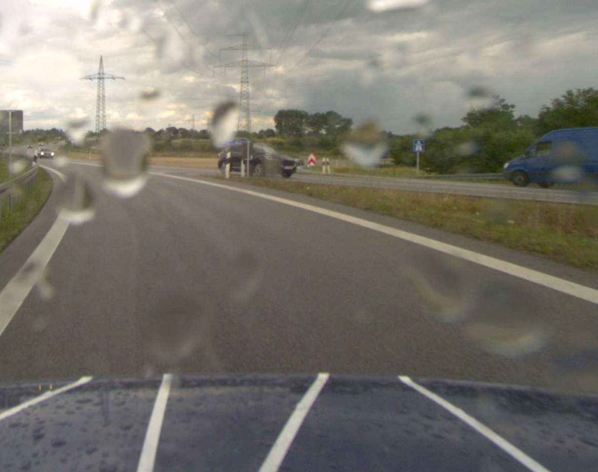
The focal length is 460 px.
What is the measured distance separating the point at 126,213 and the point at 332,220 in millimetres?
4404

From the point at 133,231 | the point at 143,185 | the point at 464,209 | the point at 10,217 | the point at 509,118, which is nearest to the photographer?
the point at 133,231

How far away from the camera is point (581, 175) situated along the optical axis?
22574mm

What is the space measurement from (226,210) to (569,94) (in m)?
86.5

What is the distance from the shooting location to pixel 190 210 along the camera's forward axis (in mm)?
10463

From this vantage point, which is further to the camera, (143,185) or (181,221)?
(143,185)

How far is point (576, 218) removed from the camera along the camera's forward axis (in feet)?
36.9

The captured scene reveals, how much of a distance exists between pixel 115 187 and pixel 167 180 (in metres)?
2.68

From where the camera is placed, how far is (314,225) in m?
8.76

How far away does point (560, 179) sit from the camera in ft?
76.0

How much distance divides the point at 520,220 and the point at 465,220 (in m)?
1.90

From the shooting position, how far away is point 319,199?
1216 centimetres

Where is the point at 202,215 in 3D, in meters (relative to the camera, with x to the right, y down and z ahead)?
(-2.12, -0.38, 9.77)

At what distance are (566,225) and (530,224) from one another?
68 centimetres

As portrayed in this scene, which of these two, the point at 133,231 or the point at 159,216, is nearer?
the point at 133,231

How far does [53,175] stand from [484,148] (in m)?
41.8

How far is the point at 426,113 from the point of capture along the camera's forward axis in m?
34.0

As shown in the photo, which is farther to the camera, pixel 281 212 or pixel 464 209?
pixel 464 209

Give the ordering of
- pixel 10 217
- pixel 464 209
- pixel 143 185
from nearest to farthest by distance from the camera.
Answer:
pixel 10 217 < pixel 464 209 < pixel 143 185

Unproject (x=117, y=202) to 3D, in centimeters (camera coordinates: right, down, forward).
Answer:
(-484, -75, 1155)

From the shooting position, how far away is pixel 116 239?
7376 mm

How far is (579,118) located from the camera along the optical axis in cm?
8364

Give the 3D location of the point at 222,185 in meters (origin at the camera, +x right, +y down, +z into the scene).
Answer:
(-2.69, -1.63, 15.67)
